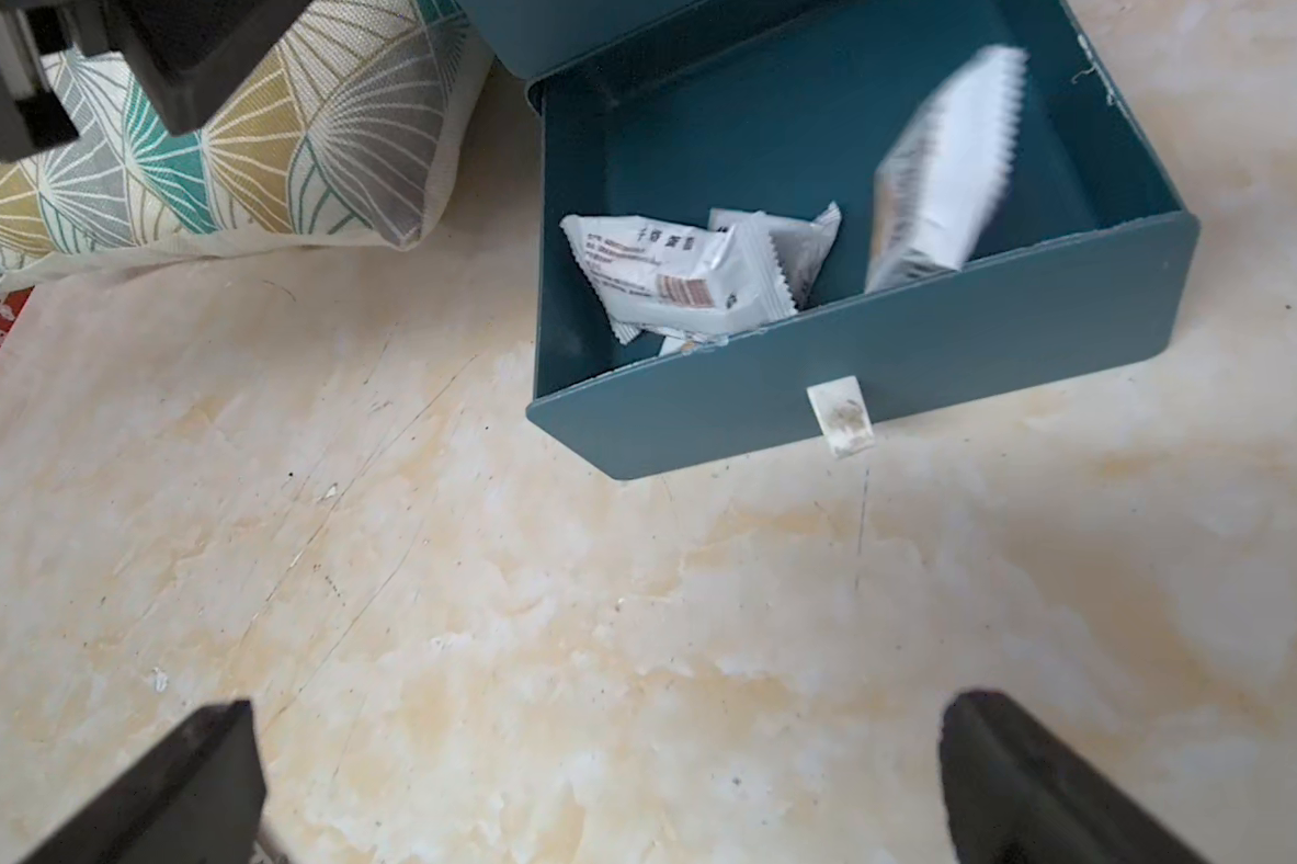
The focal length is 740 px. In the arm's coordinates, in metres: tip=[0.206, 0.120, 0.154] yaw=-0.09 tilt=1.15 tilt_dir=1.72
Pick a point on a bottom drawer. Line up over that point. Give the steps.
Bottom drawer: pixel (749, 109)
Going straight down, the gripper lands at: (849, 842)
Error right in the image ≈ 0.010 m (as if seen from straight overhead; perspective puts the point's pixel left of the landing spot)
Error up in the image ≈ 0.267 m
Image right, in the arm's axes = (cos(yaw), sin(yaw)) = (cos(-0.09), sin(-0.09)) = (0.996, -0.090)
Image up, in the arm's axes = (-sin(yaw), cos(yaw)) = (0.090, 0.996)
Move = error right · image right + error up · image up = 0.010 · (0.996, -0.090) + 0.267 · (0.090, 0.996) = (0.034, 0.265) m
New position = tip + move = (0.206, 0.120) + (0.034, 0.265) = (0.240, 0.385) m
Distance to move = √(0.034² + 0.265²) = 0.267 m
Lined up before the move (within 0.02 m)? 0.267 ≥ 0.02, so no
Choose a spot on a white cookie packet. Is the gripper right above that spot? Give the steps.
White cookie packet: pixel (946, 163)
Going straight down, the gripper lands at: (849, 842)
Error right in the image ≈ 0.070 m
Error up in the image ≈ 0.137 m
Image right, in the arm's axes = (cos(yaw), sin(yaw)) = (cos(-0.09), sin(-0.09)) = (0.996, -0.090)
Image up, in the arm's axes = (-sin(yaw), cos(yaw)) = (0.090, 0.996)
Move = error right · image right + error up · image up = 0.070 · (0.996, -0.090) + 0.137 · (0.090, 0.996) = (0.082, 0.130) m
New position = tip + move = (0.206, 0.120) + (0.082, 0.130) = (0.288, 0.250) m
Distance to move = √(0.082² + 0.130²) = 0.154 m
Lined up (within 0.02 m)? 0.154 ≥ 0.02, so no
